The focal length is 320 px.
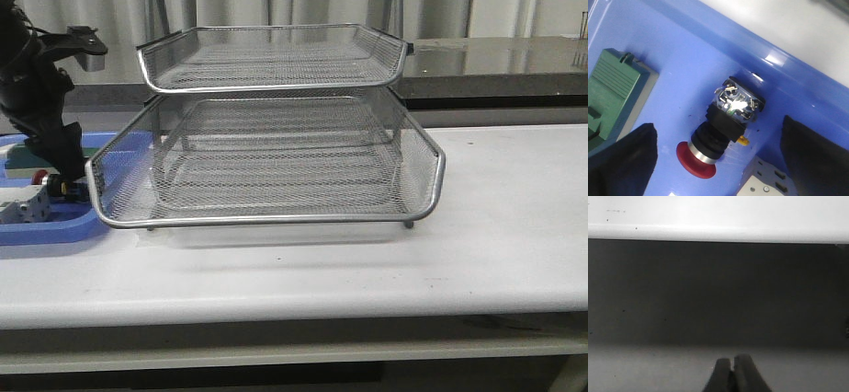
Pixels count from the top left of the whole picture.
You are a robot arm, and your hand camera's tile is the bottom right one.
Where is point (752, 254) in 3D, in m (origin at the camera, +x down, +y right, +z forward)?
(-0.136, 0.117, 1.124)

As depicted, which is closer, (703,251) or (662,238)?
(662,238)

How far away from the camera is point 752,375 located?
0.318 ft

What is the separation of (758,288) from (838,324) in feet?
0.93

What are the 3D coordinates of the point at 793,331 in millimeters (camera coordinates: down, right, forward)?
(122, 245, 1059)

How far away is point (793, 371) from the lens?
1.03 m

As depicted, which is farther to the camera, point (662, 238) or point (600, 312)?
point (600, 312)

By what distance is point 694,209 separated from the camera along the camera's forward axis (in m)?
0.36

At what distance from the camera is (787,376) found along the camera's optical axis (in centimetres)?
102.9

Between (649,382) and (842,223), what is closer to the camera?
(842,223)

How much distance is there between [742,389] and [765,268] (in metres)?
1.04

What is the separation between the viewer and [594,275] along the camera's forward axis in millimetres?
1156

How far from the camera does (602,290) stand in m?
1.14

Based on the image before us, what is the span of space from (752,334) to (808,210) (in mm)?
750

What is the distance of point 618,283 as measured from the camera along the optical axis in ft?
3.75

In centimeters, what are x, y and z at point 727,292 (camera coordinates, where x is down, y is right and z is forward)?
(-0.6, 2.9, 110.4)

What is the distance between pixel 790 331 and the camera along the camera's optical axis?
106.0cm

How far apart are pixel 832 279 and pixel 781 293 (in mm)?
176

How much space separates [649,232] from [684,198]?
0.05 metres

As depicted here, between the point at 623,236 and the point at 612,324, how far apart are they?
80.7 cm

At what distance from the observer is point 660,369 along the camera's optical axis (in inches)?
41.94
